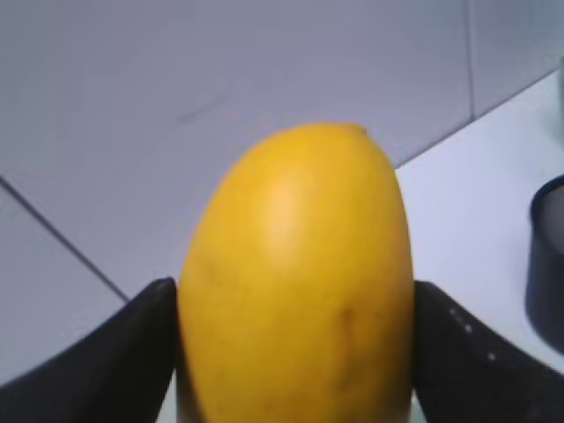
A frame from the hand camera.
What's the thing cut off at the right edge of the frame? A dark, rounded object, possibly a container
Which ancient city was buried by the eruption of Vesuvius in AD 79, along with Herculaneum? Pompeii was buried in that eruption.
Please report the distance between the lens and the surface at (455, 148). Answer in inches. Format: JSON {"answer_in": 16.7}
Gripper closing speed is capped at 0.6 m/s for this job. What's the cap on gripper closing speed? It's capped at 0.6 m/s.
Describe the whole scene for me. A glossy yellow-orange object, rounded at the top, fills the middle of the frame, with dark gripper fingers on either side at the bottom. Behind it are a white surface and a greyish panel, both blurry. A dark rounded object is partly visible at the right edge.
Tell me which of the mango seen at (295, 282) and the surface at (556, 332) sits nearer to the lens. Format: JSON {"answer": "mango seen at (295, 282)"}
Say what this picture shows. A close-up of a smooth, yellow-orange, rounded object between two dark gripper fingers, with a pale surface behind it.
